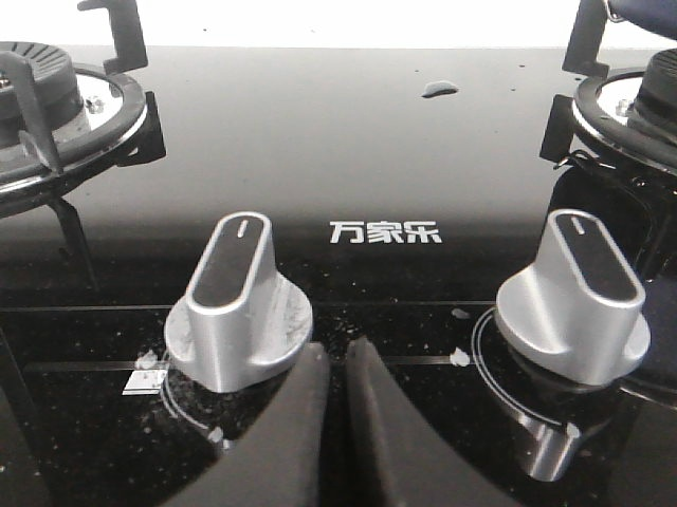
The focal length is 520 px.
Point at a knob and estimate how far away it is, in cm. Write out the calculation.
Location: (569, 308)
Opposite edges: (542, 365), (619, 252)
Span in pixels = sqrt((619 - 542)^2 + (365 - 252)^2) = 137 px
Real span ≈ 3.8 cm
Distance from the camera = focal length * real span / span in pixels = 520 * 3.8 / 137 = 14.4 cm
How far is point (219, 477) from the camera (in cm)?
6.5
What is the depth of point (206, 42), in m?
0.495
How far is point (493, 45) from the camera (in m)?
0.480
